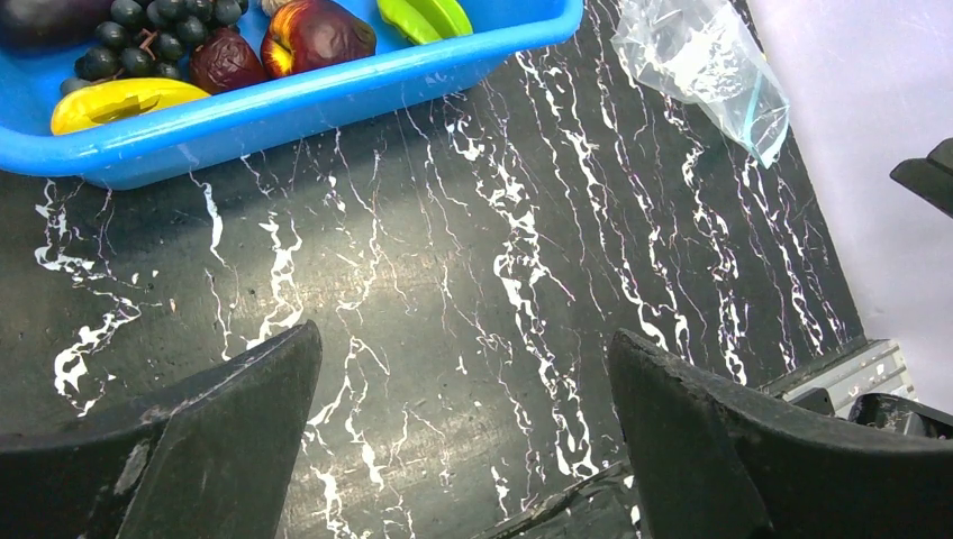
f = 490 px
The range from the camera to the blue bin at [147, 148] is 231 mm.
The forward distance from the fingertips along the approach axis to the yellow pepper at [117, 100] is 182 mm.
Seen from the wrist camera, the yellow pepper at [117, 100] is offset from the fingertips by 210 mm left.
